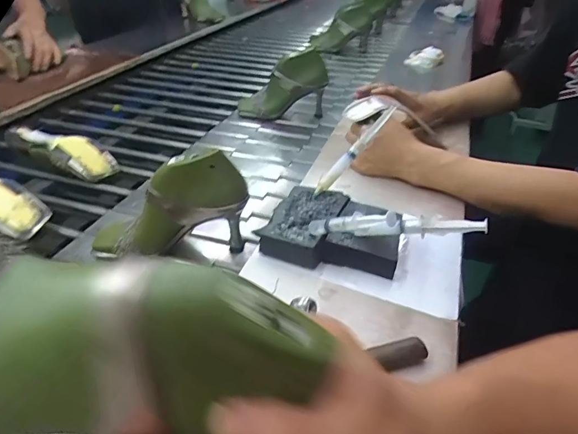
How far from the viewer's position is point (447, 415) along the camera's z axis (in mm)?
244

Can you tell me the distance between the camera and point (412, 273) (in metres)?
0.504

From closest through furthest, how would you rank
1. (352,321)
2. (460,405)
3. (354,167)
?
(460,405), (352,321), (354,167)

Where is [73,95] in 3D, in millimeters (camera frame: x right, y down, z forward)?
(-573, -324, 1165)

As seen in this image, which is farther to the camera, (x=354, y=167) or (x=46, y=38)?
(x=46, y=38)

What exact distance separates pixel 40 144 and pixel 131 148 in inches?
6.94

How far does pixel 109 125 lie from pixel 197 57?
0.617m

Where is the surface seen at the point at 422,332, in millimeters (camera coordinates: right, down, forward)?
(138, 119, 430)

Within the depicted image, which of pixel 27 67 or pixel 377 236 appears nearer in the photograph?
pixel 377 236

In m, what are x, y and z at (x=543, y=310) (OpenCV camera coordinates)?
(0.504, 0.186, 0.812)

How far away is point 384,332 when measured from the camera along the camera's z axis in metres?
0.433

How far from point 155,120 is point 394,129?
2.045 ft

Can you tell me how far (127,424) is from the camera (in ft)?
0.656

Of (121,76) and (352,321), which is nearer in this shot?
(352,321)

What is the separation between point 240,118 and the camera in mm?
1012

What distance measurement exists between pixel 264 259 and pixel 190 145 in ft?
1.582

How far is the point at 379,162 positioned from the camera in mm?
652

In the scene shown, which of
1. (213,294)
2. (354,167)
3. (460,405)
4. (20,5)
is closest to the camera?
(213,294)

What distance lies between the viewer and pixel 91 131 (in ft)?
3.182

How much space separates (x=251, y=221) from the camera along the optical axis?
68.3 cm

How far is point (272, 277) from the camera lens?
50.1 cm

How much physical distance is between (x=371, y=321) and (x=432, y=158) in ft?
0.964

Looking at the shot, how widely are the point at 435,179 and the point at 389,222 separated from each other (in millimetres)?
252
